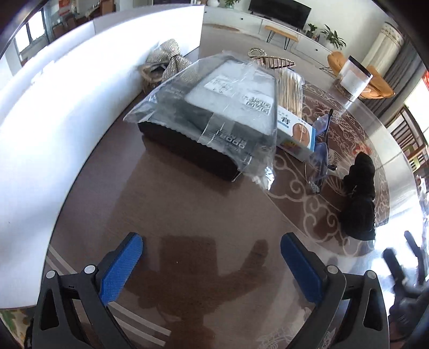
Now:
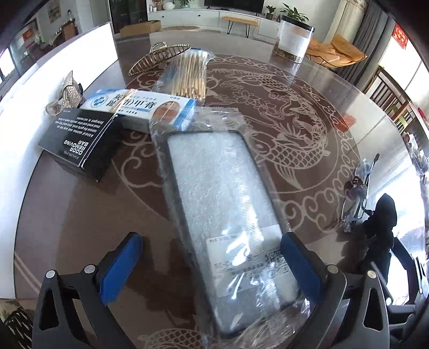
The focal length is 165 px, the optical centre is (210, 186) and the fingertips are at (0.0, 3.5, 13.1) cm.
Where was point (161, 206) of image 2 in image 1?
[295, 218]
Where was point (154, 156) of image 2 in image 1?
[285, 170]
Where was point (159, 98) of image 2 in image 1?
[290, 116]
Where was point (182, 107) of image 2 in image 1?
[310, 134]
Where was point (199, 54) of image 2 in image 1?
[294, 76]
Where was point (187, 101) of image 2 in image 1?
[311, 129]
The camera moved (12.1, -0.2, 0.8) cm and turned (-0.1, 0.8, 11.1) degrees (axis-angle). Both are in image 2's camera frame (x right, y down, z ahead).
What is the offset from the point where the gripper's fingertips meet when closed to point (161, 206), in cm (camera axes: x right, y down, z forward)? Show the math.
Same point in image 1: (295, 218)
Lens distortion: too large to triangulate
Depth ~ 12.8 cm
Right of the camera ~ -4.0 cm
Down from the camera ~ 1.7 cm
Offset = (right, down, depth) - fingertips = (-4.0, 1.7, 12.8) - (0.0, 3.5, 13.1) = (-4.0, -1.8, -0.3) cm
Between the fingers? maybe
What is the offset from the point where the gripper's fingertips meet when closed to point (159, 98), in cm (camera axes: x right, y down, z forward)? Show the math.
Same point in image 1: (290, 116)
Lens distortion: too large to triangulate
Depth ~ 14.6 cm
Right of the camera ~ -5.1 cm
Down from the camera ~ -8.9 cm
Offset = (right, down, depth) - fingertips = (-5.1, -8.9, 14.6) - (0.0, 3.5, 13.1) = (-5.1, -12.4, 1.5) cm
Between the fingers? no
